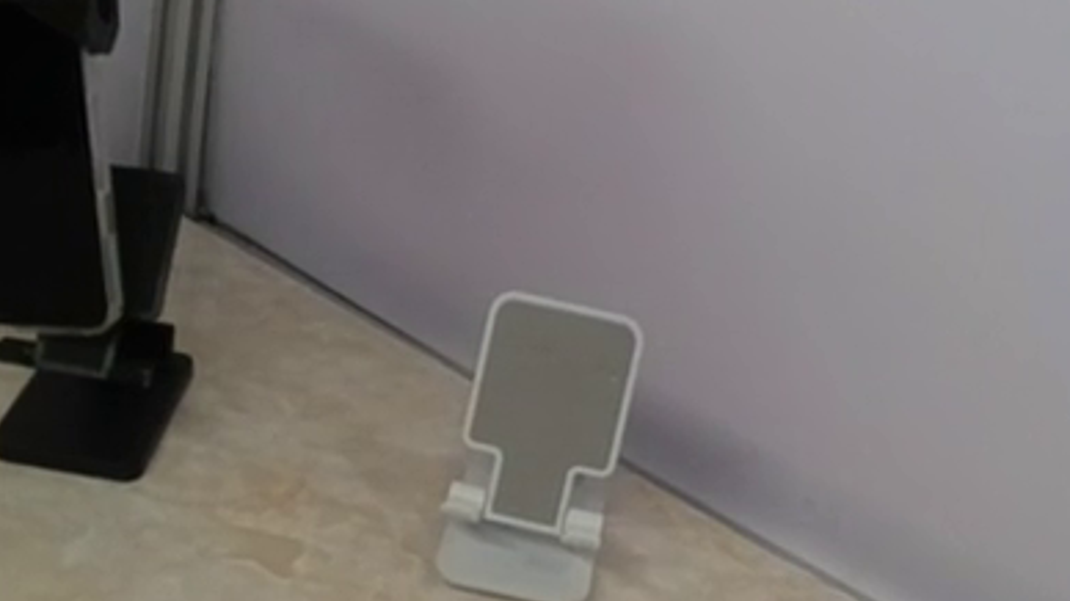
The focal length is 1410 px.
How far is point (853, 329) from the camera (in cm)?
64.2
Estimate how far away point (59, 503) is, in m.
0.579
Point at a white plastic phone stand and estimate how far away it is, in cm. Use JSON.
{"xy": [555, 381], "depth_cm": 58.4}
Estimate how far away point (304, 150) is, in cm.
85.8
